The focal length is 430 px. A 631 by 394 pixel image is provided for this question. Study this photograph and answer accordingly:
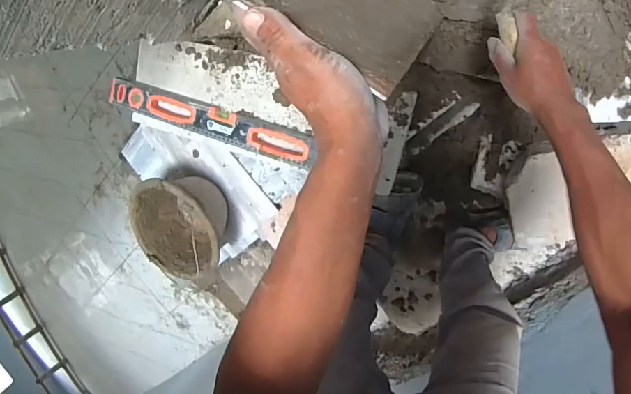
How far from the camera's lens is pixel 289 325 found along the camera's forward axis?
0.297m

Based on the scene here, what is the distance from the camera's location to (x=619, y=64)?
1.822 feet

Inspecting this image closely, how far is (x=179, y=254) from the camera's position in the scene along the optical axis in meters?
1.097

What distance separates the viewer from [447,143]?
0.929m

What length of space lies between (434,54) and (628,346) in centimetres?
51.2

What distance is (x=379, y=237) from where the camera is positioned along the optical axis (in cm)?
104.7

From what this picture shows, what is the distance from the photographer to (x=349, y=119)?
266 millimetres

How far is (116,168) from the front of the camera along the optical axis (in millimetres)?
3127

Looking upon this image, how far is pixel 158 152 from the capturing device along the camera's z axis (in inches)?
45.25

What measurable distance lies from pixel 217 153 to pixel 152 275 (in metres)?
2.516

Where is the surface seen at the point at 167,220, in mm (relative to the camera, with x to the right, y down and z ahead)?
(-408, 68, 1127)

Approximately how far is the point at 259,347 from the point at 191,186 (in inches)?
30.49

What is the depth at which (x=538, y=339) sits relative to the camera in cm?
81.0

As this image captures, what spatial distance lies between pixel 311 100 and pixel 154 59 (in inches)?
29.09

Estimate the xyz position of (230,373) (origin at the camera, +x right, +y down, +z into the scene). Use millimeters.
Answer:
(-71, 137, 312)

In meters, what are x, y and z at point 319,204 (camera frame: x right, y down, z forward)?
(0.003, 0.005, 0.286)
